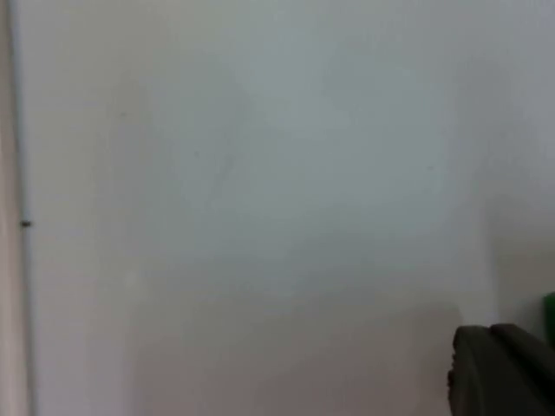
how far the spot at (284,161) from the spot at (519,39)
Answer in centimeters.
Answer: 7.8 cm
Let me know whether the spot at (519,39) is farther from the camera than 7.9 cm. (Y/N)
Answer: Y
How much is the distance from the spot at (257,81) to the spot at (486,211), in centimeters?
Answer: 6.9 cm
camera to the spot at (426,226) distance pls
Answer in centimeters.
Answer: 13.7 cm
